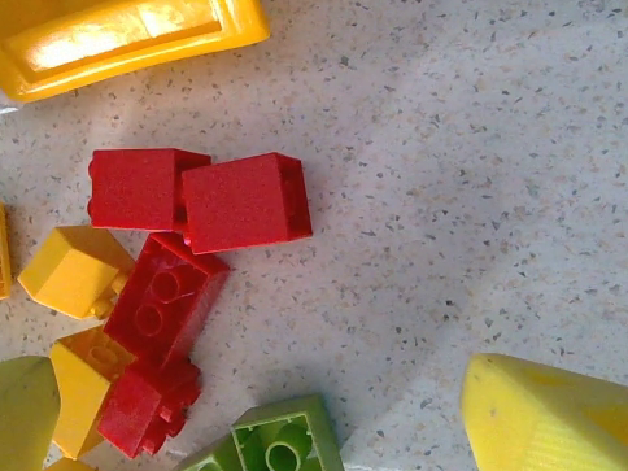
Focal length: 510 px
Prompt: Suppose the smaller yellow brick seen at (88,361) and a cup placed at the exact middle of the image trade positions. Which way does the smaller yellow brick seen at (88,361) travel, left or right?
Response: right

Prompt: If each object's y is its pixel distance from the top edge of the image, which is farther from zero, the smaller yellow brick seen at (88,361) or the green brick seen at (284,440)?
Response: the green brick

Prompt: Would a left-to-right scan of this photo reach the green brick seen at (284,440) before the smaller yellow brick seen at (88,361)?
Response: no

